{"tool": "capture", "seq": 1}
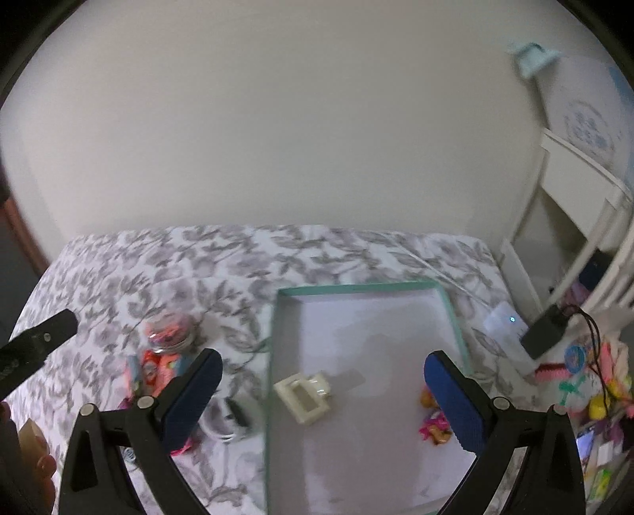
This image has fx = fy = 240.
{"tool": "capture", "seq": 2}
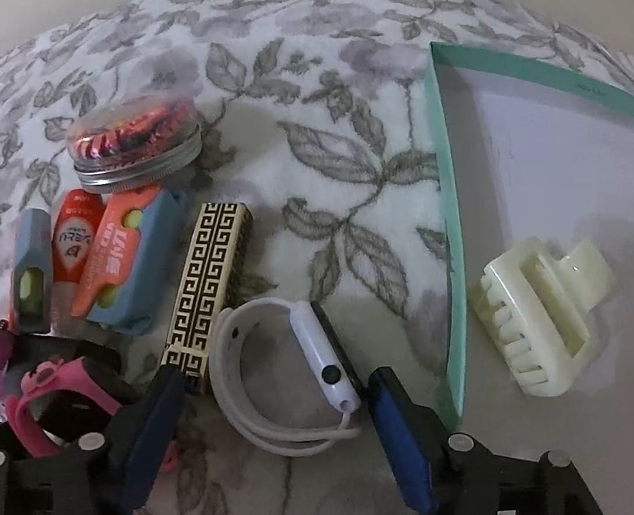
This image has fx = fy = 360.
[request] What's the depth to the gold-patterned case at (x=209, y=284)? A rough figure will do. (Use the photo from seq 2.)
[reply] 0.13 metres from the camera.
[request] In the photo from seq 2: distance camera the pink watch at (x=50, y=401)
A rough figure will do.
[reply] 0.10 metres from the camera.
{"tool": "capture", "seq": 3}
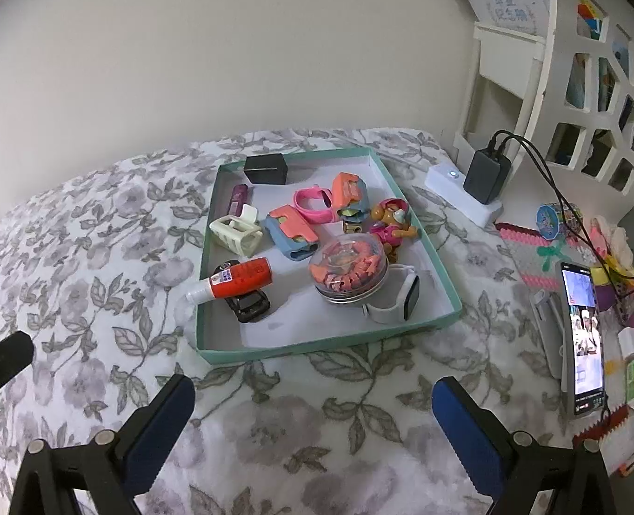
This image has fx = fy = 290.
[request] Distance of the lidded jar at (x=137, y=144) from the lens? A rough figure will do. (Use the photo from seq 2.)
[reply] 0.14 metres or so.
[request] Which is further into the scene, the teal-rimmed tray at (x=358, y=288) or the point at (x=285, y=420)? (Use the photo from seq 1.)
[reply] The teal-rimmed tray at (x=358, y=288) is further away.
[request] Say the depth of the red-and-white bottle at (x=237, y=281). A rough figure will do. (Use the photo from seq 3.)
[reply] Maybe 0.22 metres.
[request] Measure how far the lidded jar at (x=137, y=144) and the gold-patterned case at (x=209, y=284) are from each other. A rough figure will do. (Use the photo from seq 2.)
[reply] It's about 0.07 metres.
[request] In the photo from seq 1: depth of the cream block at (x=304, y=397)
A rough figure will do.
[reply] Approximately 0.22 metres.
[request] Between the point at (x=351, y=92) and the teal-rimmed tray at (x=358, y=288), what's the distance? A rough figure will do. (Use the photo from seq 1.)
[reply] They're about 0.30 metres apart.
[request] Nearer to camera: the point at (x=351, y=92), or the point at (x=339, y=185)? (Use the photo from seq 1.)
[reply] The point at (x=351, y=92) sits closer.
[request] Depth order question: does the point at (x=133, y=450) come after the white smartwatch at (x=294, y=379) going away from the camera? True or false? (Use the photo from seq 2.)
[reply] false
